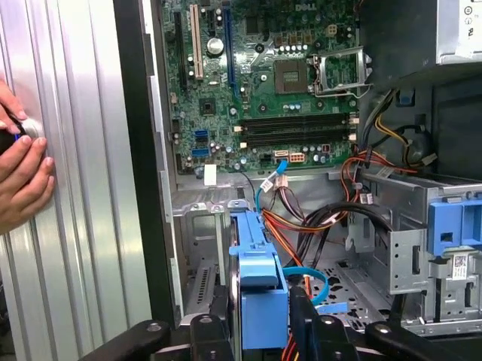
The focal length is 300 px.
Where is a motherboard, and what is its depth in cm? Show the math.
Location: (260, 71)
Edge pixels: (169, 87), (360, 78)
Apparent size = √((360 - 169)² + (87 - 78)²) = 191 px
Real size ≈ 24.6 cm
Distance = focal length · real size / apparent size = 300 · 24.6 / 191 = 38.6 cm
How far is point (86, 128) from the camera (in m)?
0.406
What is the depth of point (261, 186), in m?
0.359
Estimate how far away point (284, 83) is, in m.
0.389
